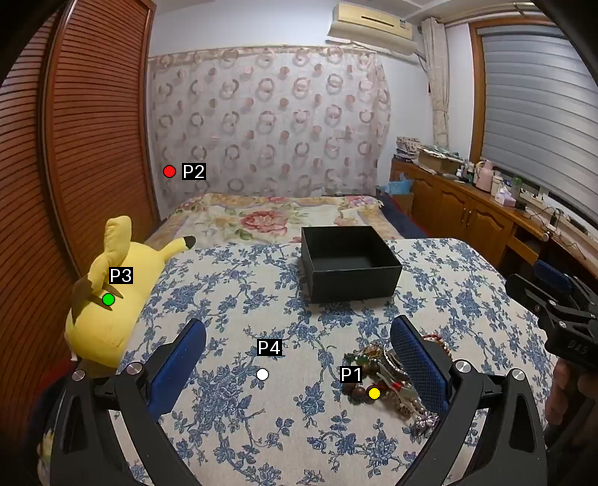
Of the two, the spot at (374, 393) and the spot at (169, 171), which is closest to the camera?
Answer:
spot at (374, 393)
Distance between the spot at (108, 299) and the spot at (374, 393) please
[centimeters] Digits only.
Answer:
57.2
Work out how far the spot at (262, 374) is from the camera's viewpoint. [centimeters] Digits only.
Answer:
22.2
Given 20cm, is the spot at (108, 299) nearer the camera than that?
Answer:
No.
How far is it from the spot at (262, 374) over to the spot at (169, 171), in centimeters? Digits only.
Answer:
226.4
